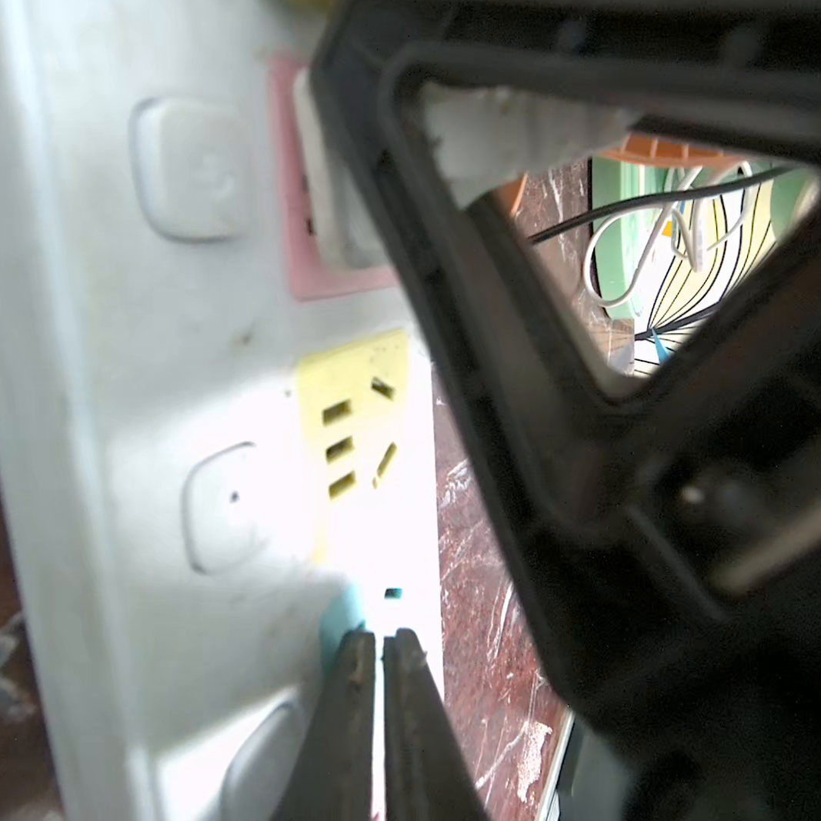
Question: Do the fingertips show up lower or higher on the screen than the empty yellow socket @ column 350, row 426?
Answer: lower

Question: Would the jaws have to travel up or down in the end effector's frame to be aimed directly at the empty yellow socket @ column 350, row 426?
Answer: up

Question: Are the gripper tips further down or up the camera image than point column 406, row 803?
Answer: up

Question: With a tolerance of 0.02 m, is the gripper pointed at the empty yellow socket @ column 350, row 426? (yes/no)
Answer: no

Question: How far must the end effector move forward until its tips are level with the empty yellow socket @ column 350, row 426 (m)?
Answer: 0.013 m

